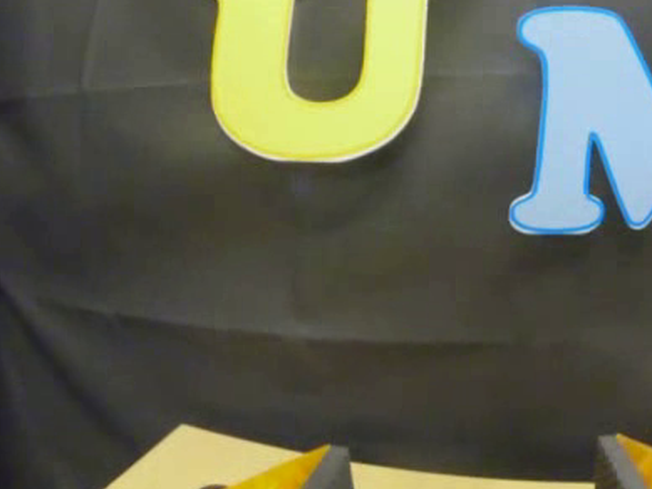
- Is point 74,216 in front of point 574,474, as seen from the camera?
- No.
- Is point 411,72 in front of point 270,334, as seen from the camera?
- Yes.
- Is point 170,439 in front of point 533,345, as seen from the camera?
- No.
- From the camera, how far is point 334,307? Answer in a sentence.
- The camera is 746 mm from point 334,307.
